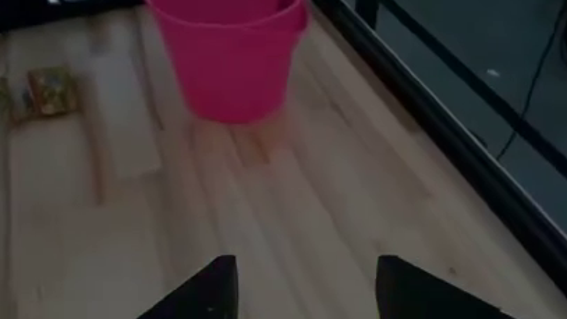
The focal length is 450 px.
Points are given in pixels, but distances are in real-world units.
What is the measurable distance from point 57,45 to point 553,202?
1500 mm

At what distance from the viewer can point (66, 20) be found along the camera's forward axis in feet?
1.941

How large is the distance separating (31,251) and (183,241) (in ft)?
0.399

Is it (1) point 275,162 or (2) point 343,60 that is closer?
(1) point 275,162

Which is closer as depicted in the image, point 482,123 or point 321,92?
point 321,92

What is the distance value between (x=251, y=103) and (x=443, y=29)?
2.009 metres

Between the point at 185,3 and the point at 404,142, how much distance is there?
25.6 cm

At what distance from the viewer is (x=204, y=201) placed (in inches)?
15.23

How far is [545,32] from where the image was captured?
7.213 feet

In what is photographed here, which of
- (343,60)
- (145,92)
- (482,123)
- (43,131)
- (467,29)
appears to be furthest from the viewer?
(467,29)

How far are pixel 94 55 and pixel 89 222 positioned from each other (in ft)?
0.824

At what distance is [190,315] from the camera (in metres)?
0.070

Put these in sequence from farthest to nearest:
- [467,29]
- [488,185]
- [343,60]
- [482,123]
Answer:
[467,29] > [482,123] > [343,60] > [488,185]

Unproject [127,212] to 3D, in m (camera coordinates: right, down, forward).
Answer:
(-0.133, 0.045, 0.377)

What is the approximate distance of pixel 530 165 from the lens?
159.4 centimetres

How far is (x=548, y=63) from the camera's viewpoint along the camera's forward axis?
2019 millimetres

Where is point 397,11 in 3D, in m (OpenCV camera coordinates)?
(0.558, -0.722, 2.304)

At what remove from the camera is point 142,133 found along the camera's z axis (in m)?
0.445

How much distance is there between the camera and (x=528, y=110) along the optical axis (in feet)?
5.891

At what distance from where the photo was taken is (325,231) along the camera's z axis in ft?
1.201

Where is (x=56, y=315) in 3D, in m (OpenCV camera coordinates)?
(-0.164, 0.112, 0.311)

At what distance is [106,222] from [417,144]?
11.50 inches

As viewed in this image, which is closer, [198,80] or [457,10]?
[198,80]
